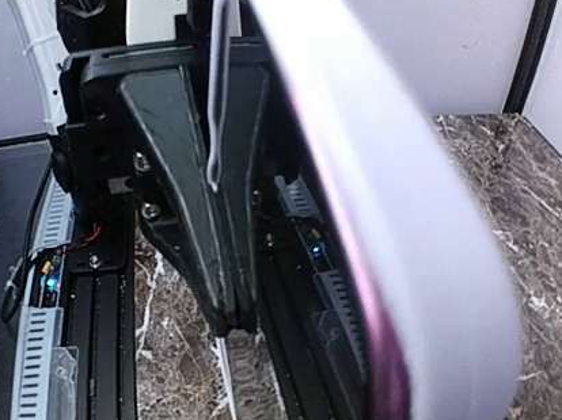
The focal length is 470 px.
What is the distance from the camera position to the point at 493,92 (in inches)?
33.20

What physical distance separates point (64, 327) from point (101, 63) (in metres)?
0.392

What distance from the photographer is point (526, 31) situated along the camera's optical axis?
76.1 centimetres

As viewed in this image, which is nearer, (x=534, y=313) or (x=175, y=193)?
(x=175, y=193)

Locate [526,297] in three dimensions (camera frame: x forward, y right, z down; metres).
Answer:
(0.504, 0.297, 0.104)

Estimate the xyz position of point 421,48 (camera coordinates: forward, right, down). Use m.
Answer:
(0.745, 0.244, -0.277)

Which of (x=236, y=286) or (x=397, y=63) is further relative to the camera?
(x=397, y=63)

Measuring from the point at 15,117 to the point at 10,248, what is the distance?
0.266 m

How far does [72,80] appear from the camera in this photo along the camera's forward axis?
0.471 feet

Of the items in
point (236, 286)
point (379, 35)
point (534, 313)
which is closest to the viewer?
point (236, 286)

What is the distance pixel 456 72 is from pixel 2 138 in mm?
810

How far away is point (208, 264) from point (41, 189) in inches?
22.40

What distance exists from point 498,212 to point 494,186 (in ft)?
0.193

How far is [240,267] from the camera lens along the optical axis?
11.3 cm

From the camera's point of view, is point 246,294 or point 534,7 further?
point 534,7

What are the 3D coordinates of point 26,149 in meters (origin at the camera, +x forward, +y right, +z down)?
(0.662, -0.405, -0.097)

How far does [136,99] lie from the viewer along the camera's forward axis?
0.427 ft

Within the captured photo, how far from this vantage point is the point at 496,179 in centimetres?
66.0

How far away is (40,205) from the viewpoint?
572mm

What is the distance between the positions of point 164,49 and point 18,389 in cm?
39.5

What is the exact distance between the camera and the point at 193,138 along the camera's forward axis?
0.417 ft

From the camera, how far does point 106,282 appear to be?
490mm

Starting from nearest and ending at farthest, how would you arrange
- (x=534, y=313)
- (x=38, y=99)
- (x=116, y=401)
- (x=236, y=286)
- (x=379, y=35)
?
(x=236, y=286) → (x=116, y=401) → (x=534, y=313) → (x=38, y=99) → (x=379, y=35)
